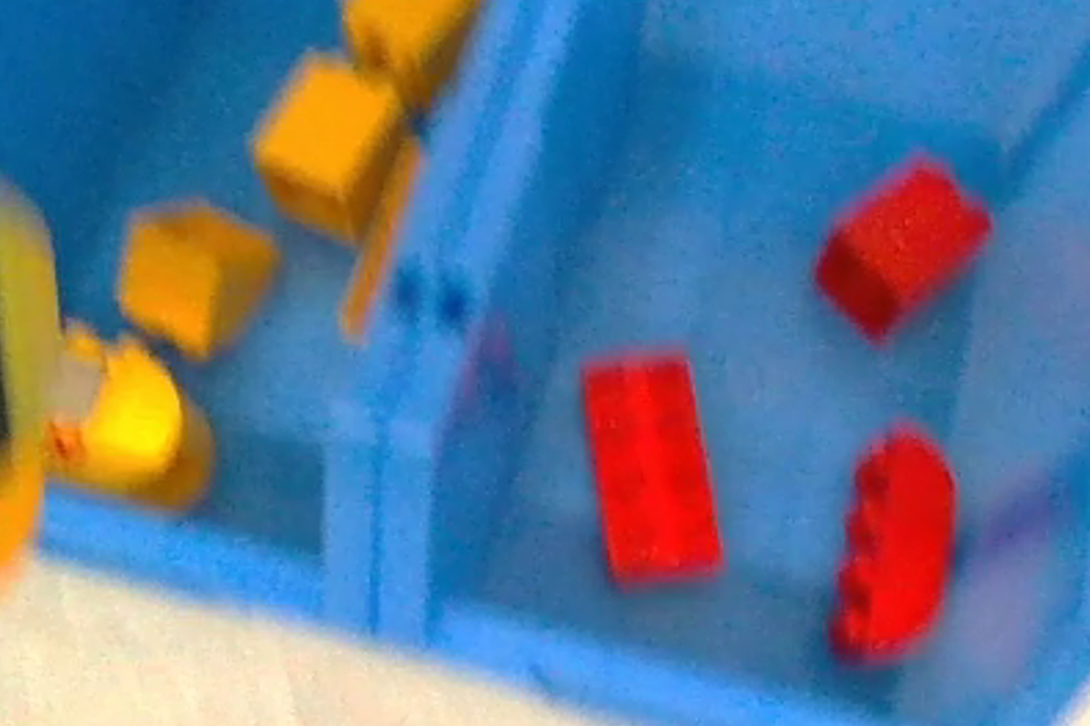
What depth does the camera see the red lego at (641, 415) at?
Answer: About 31 centimeters.
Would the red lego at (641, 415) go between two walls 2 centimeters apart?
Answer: No.
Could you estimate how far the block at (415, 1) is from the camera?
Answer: About 34 centimeters.
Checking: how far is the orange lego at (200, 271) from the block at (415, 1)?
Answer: About 11 centimeters.
